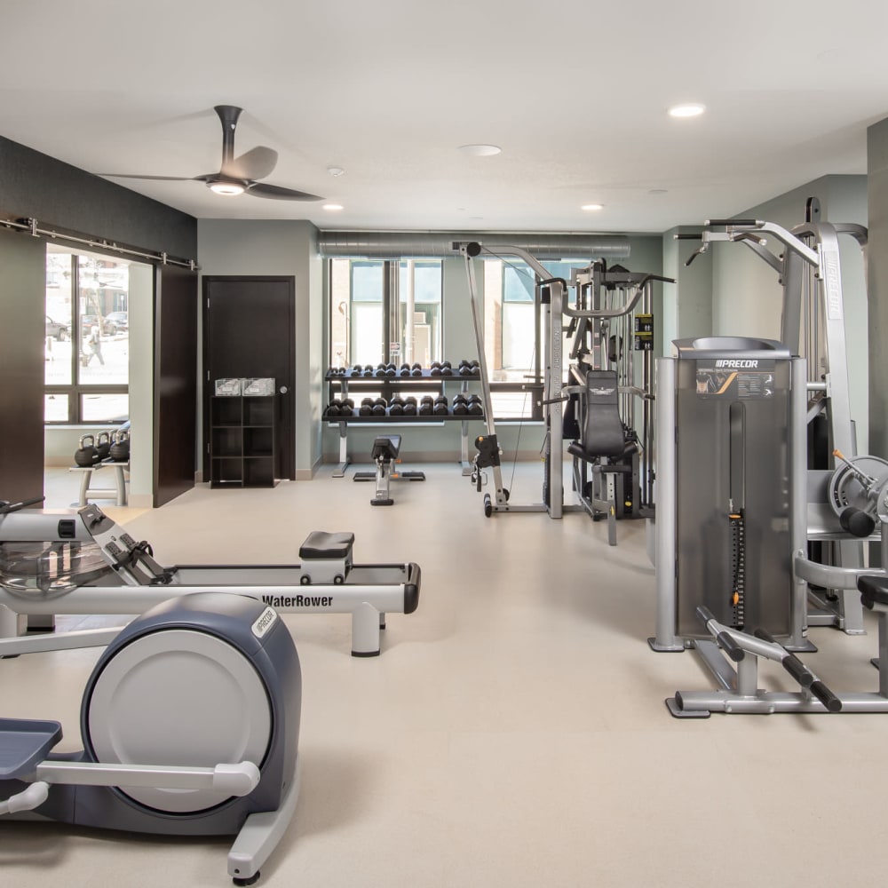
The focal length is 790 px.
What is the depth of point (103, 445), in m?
6.727
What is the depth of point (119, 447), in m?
6.648
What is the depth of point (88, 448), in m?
6.469
